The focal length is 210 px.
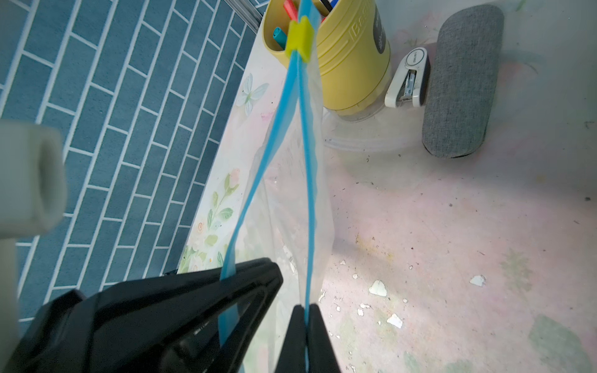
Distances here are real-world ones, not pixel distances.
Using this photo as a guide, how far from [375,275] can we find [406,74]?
0.242m

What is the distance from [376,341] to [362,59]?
0.992 ft

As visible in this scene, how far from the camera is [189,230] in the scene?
2.076 feet

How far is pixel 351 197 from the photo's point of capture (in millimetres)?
308

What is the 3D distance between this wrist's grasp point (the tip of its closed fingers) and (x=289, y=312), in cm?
26.1

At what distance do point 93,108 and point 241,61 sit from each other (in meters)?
0.359

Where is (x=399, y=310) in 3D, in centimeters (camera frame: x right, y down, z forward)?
(11.5, 12.7, 24.5)

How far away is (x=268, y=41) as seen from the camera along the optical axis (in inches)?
9.22

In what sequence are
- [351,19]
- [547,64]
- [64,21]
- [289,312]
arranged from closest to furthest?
[351,19], [547,64], [289,312], [64,21]

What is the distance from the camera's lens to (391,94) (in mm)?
276

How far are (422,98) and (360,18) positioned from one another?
0.126 m

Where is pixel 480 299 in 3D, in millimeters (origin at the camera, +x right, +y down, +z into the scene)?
(176, 97, 206)

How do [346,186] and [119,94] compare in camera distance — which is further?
[119,94]

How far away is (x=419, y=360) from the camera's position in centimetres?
22.5

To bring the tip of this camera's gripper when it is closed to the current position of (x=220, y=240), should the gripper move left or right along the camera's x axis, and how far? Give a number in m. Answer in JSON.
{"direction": "left", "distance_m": 0.188}

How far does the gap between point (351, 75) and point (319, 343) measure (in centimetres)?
24.1

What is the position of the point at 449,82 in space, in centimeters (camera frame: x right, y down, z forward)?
(16.0, -11.2, 22.6)

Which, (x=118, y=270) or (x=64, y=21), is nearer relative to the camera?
(x=64, y=21)

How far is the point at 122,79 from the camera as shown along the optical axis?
44.1 cm

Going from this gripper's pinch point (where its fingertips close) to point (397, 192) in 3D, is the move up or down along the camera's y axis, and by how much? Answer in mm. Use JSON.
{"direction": "up", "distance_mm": 52}

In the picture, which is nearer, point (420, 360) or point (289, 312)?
point (420, 360)

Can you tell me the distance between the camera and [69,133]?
411mm

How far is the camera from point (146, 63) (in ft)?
1.509

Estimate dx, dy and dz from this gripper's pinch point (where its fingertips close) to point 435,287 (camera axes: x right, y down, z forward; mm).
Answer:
(146, 45, 134)

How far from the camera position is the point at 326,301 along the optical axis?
299 mm

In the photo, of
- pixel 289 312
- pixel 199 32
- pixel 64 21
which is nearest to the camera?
pixel 289 312

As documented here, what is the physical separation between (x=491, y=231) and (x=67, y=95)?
0.693 meters
